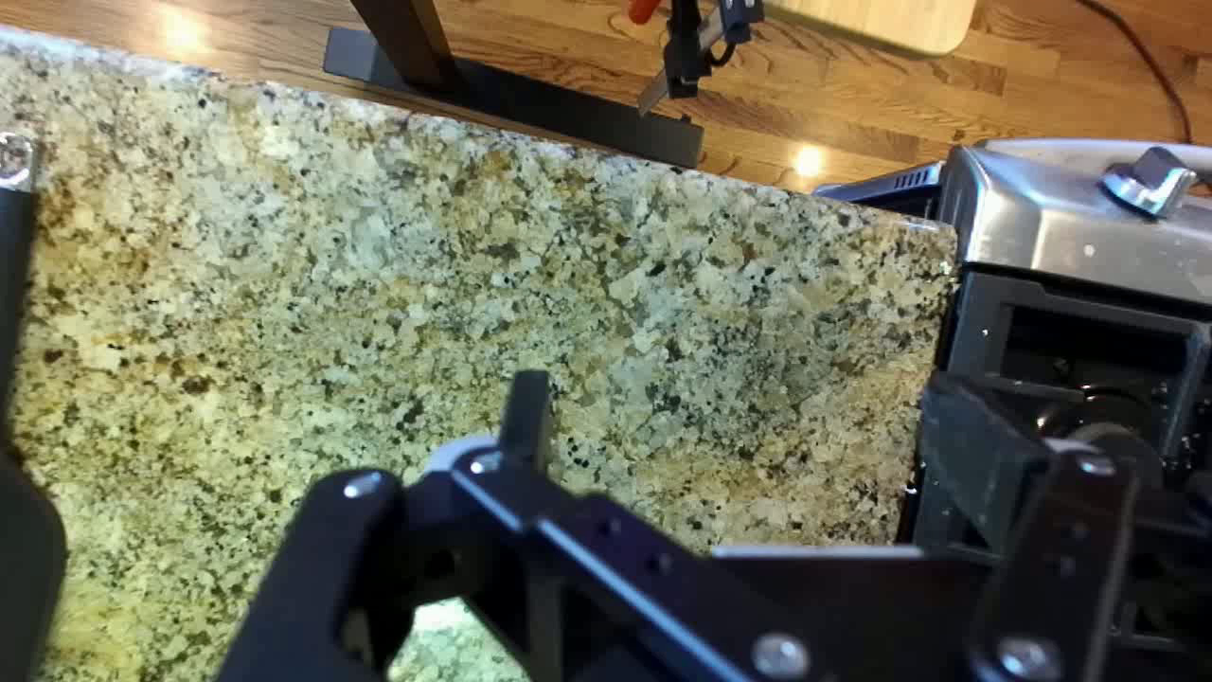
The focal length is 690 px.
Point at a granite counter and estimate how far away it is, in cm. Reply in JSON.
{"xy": [473, 284], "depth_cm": 42.9}
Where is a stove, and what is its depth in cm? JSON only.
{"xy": [1089, 237], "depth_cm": 50.1}
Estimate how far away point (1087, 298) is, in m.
0.510
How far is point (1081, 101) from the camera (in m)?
1.531
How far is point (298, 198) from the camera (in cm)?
41.1
